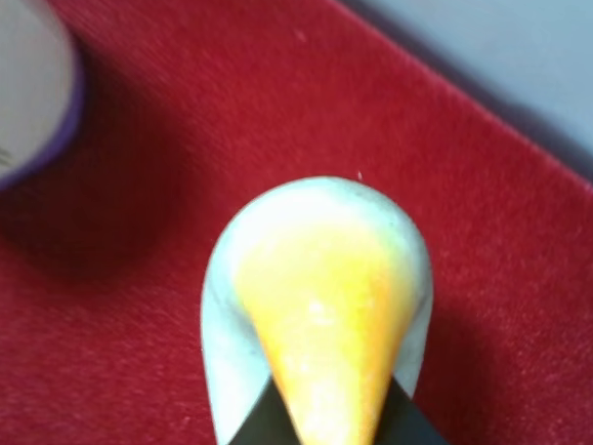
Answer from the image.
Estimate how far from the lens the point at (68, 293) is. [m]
0.186 meters
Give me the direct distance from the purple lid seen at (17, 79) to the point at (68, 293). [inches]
2.5 inches
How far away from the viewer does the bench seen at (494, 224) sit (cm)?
17.7 centimeters
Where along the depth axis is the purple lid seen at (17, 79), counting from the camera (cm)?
15.8 centimeters
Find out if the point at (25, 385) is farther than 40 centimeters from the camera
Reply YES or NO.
NO
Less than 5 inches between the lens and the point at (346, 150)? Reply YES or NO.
NO
